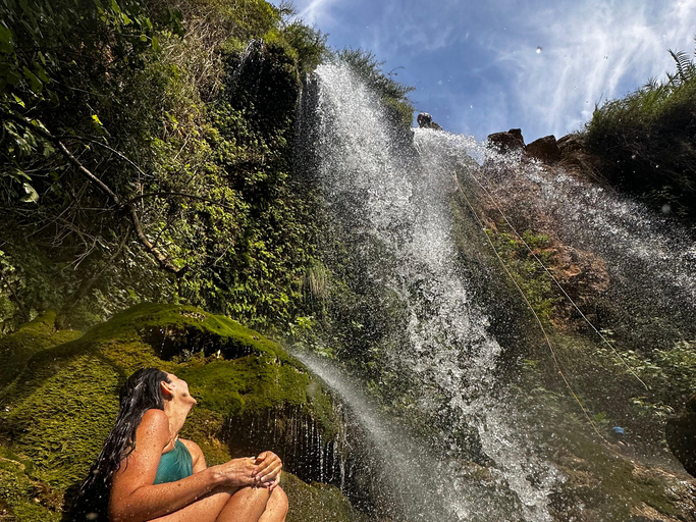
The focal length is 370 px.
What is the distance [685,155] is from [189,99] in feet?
44.9

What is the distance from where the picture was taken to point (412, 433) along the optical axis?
585cm

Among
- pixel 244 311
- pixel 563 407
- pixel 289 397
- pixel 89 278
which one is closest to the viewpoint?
pixel 289 397

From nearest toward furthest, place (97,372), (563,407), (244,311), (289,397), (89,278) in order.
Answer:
1. (97,372)
2. (289,397)
3. (89,278)
4. (244,311)
5. (563,407)

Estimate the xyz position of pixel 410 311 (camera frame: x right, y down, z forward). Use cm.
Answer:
(140, 114, 841)

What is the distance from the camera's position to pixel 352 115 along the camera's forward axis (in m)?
11.6

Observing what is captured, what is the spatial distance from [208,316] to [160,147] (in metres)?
2.86

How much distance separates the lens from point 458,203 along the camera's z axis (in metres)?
12.6

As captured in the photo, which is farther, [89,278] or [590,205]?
[590,205]

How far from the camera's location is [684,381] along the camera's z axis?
24.3 ft

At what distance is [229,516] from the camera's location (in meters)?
1.78

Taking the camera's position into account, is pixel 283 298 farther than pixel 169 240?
Yes

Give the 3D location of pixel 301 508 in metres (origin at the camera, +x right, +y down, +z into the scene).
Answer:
(-0.36, 1.92, 2.91)

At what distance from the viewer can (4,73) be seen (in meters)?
1.98

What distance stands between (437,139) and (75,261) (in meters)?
15.0

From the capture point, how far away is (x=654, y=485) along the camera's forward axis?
511 centimetres

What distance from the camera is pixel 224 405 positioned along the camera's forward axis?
9.76 ft

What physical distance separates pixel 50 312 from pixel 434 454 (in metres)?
5.06

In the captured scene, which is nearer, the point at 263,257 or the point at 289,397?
the point at 289,397

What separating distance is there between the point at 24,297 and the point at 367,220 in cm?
739

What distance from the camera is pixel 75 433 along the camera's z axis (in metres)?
2.27

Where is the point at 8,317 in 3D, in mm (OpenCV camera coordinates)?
(-2892, 482, 3221)

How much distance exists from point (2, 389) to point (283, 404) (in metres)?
1.87
